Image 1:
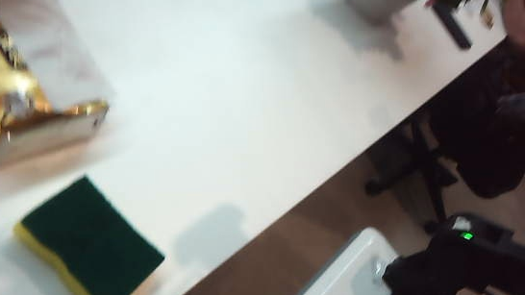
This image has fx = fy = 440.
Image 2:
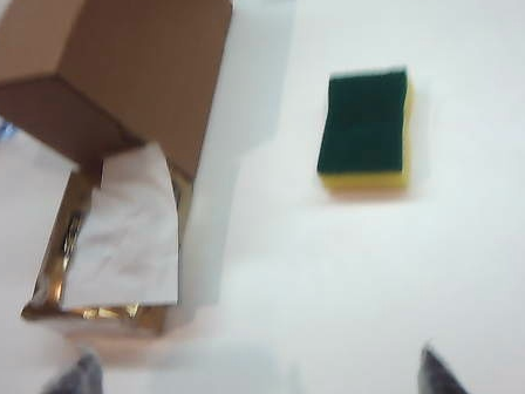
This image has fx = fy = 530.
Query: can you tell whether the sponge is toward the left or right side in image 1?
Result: left
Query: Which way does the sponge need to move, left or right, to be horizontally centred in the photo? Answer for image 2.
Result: left
